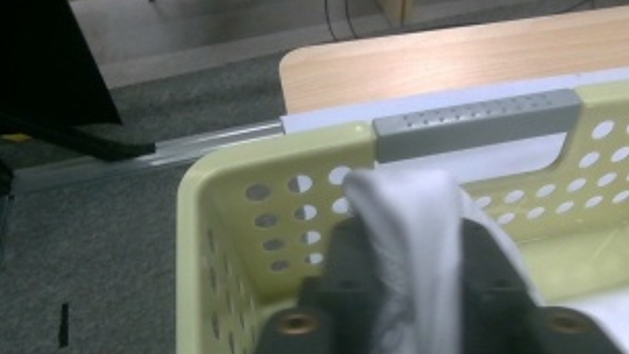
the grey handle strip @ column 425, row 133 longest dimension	3 inches.
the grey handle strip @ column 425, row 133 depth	6 inches.
